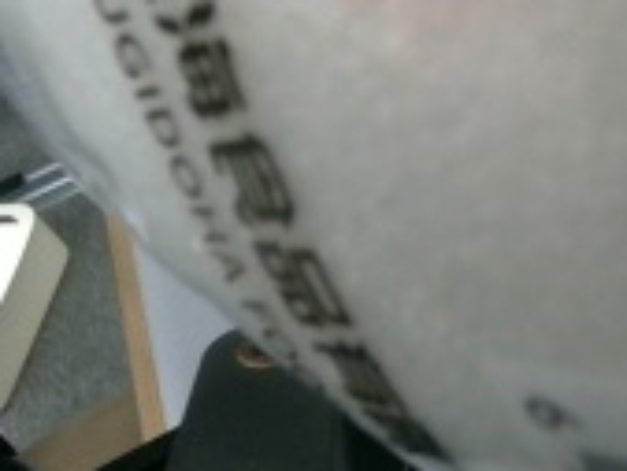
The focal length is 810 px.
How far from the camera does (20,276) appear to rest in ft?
3.81

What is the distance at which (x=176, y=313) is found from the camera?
0.692 feet

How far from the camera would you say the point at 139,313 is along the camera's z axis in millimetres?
216

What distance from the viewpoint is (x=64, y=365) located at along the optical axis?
1.17 meters
